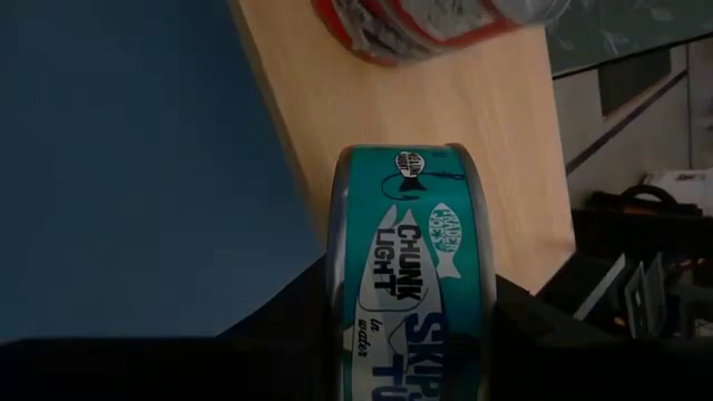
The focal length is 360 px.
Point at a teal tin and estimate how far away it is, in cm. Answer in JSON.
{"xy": [409, 255], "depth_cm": 7.4}
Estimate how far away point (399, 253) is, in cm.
7.4
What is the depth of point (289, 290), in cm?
7.6
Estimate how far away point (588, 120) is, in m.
2.429
